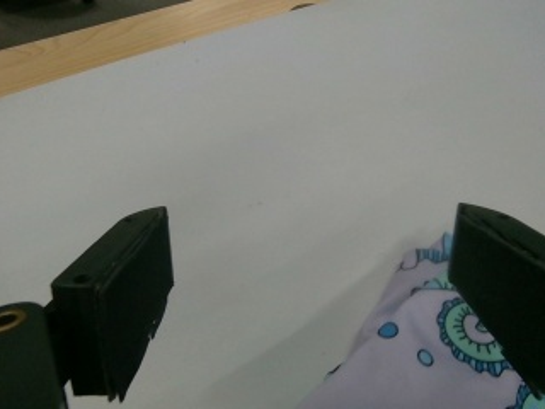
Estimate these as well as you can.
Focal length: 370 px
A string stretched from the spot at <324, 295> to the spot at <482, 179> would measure 13.6 centimetres.
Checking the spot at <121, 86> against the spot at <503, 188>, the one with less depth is the spot at <503, 188>.
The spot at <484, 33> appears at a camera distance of 33.6 centimetres.
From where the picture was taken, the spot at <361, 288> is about 19.5 centimetres away.
